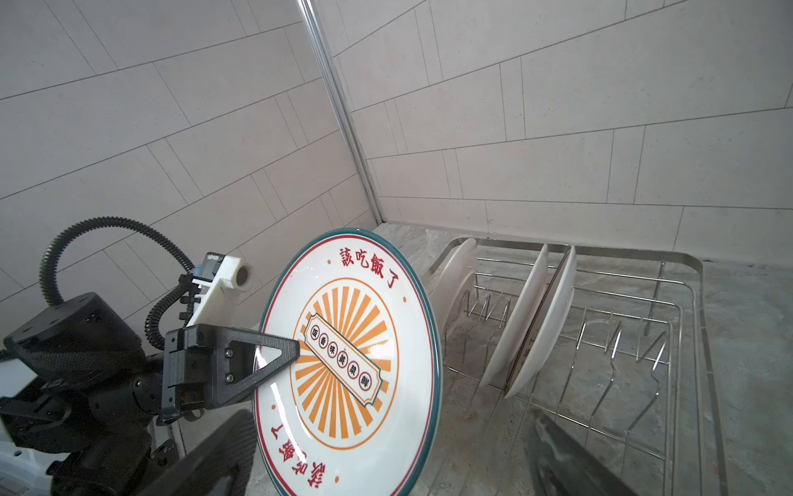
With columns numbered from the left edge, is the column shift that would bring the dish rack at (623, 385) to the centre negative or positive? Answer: negative
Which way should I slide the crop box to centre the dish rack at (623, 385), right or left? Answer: right
